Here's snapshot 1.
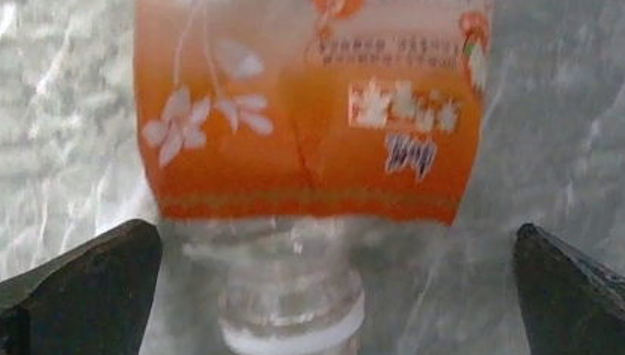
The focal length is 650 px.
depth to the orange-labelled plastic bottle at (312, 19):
4.3 inches
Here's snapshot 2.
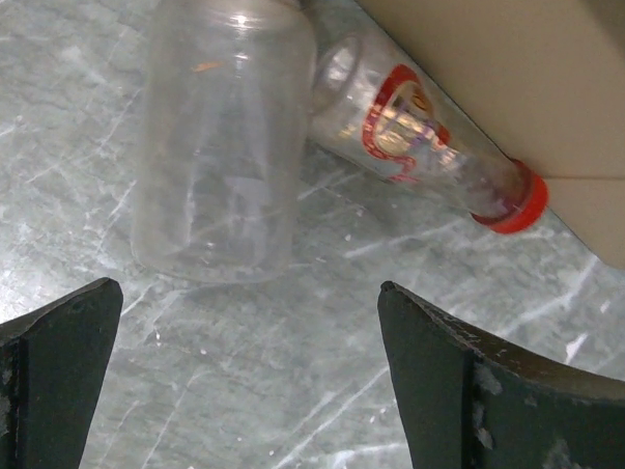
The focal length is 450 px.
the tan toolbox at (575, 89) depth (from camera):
7.7 inches
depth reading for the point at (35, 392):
3.5 inches
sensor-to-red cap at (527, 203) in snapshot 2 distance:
10.2 inches
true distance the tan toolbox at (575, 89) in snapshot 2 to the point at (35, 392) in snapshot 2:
8.6 inches
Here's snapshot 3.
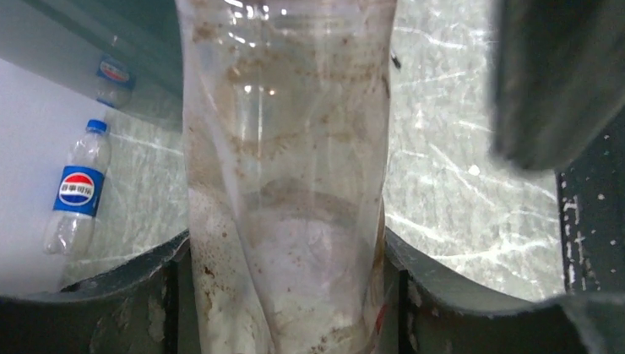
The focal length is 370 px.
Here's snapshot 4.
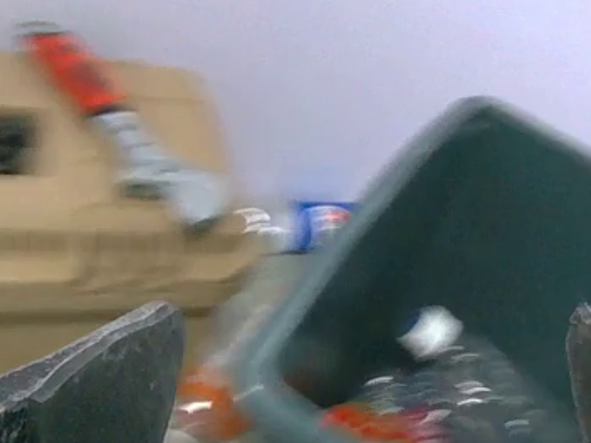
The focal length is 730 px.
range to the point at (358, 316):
18.6 inches
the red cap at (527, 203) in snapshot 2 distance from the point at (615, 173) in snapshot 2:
1.6 inches
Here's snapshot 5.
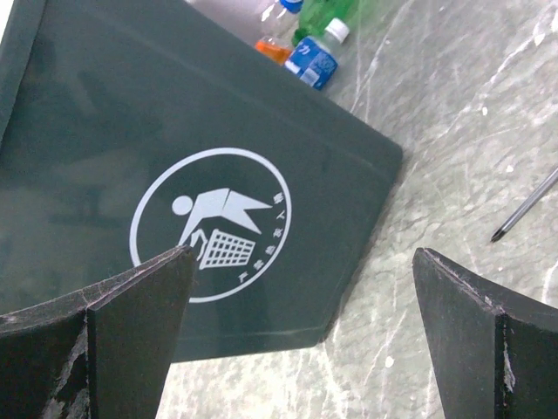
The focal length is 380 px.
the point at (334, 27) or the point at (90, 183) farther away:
the point at (334, 27)
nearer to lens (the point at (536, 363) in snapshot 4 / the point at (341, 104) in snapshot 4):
the point at (536, 363) in snapshot 4
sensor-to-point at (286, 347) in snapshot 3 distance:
3.7 inches
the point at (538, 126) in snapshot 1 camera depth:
5.9 inches
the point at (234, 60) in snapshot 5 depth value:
10.4 inches
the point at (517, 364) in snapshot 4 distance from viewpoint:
21.3 inches
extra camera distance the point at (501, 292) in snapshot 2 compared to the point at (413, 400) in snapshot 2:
7.6 inches
